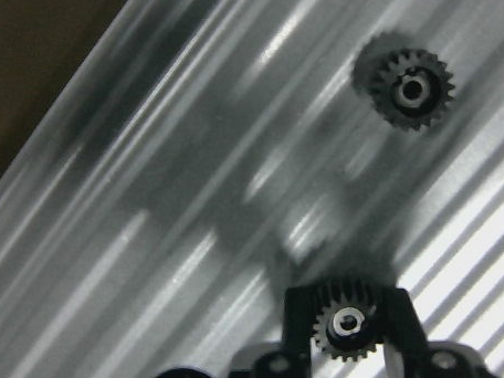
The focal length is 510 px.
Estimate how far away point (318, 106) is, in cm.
14.2
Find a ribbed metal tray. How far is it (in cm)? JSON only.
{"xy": [211, 168], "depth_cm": 14.4}
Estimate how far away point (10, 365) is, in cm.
15.3
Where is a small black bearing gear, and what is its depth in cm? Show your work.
Position in the image: (346, 329)
Endpoints: (346, 279), (346, 359)
Size in the image = 359 - 279 = 80 px
Actual size ≈ 2.2 cm
Distance from the camera = focal length · actual size / size in the image = 510 · 2.2 / 80 = 14.0 cm
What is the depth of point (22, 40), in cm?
13.7
